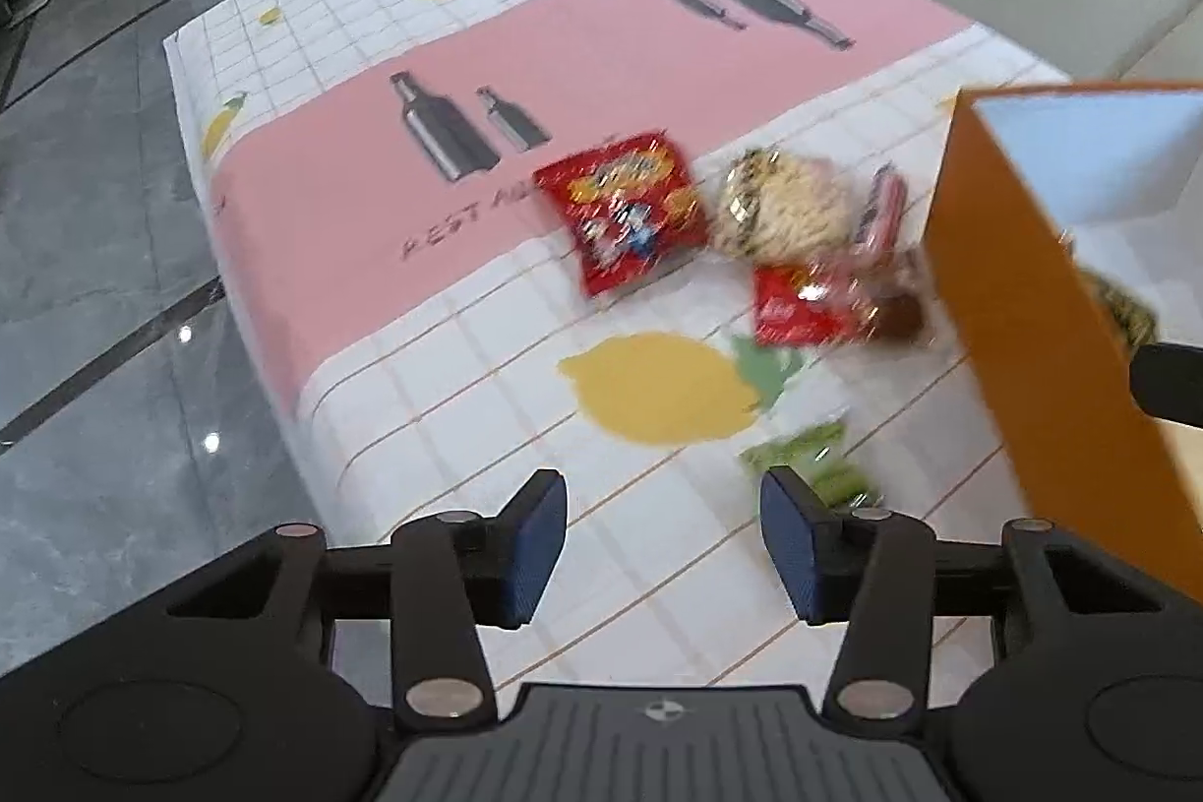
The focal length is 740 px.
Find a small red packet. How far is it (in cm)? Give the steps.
Pixel: (628, 201)
Endpoints: (571, 231), (692, 182)
Span in pixels = sqrt((692 - 571)^2 + (231 - 182)^2) = 131 px
True span: about 7.6 cm
Distance from the camera = focal length * true span / span in pixels = 740 * 7.6 / 131 = 42.9 cm
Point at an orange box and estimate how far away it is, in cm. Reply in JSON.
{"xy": [1174, 192], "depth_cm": 40.4}
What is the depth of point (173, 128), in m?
1.307
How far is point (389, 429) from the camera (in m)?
0.365
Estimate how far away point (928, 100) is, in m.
0.508
